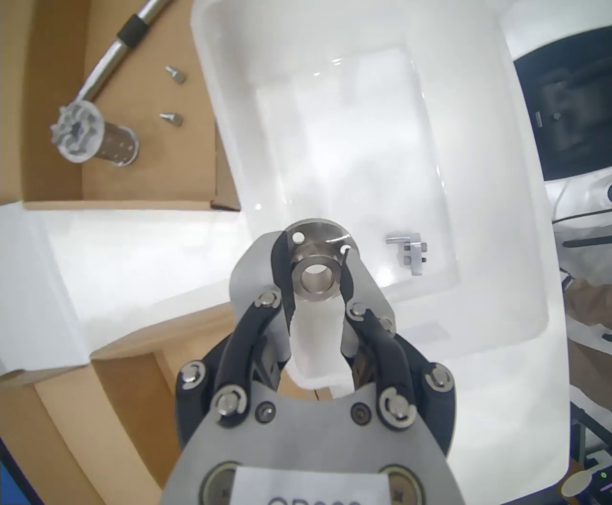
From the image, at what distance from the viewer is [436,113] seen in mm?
232

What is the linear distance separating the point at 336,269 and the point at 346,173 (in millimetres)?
152

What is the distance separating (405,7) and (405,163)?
0.156 metres

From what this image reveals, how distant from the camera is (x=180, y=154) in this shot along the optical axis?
247 millimetres

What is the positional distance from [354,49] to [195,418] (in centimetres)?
32.2

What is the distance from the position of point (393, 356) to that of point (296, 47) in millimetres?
286

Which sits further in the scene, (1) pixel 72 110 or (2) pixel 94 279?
(2) pixel 94 279

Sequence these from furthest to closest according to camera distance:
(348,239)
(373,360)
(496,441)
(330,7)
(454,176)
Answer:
(496,441) → (454,176) → (330,7) → (348,239) → (373,360)

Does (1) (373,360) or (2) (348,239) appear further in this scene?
(2) (348,239)

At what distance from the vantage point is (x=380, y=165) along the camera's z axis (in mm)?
242

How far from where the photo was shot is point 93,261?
273mm

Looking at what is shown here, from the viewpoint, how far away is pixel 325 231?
0.130m

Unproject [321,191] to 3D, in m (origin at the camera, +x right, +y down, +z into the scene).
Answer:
(0.022, -0.068, 0.249)

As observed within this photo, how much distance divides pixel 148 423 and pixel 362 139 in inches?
15.65

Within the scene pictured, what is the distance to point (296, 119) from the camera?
24.3 centimetres

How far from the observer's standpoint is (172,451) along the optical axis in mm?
260

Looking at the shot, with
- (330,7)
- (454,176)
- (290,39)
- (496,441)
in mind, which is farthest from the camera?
(496,441)

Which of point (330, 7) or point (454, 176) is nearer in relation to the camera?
point (330, 7)

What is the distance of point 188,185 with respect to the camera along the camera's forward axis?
0.823 ft

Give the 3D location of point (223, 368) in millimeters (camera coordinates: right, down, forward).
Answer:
(-24, 35, 70)

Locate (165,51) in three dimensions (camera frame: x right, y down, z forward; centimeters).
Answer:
(-14.9, -22.1, 23.4)

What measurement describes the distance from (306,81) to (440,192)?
186 millimetres

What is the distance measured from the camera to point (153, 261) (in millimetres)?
269
